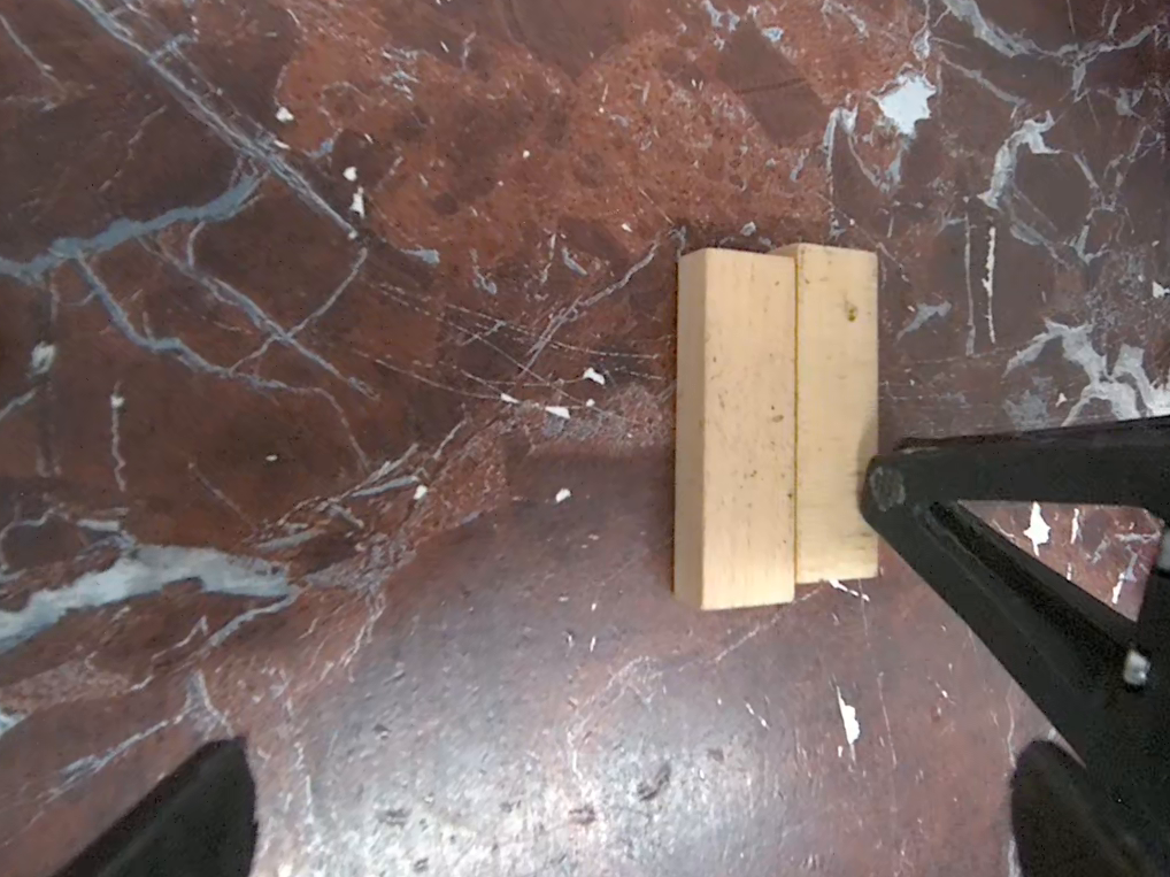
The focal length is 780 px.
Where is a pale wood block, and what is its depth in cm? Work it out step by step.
Position in the image: (732, 287)
Edge pixels: (676, 429), (795, 429)
Size in pixels = 795 − 676 = 119 px
Physical size ≈ 2.8 cm
Depth = focal length × physical size / size in pixels = 780 × 2.8 / 119 = 18.4 cm
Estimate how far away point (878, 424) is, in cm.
21.0
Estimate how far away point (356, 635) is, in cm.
15.3
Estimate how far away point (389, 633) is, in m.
0.155
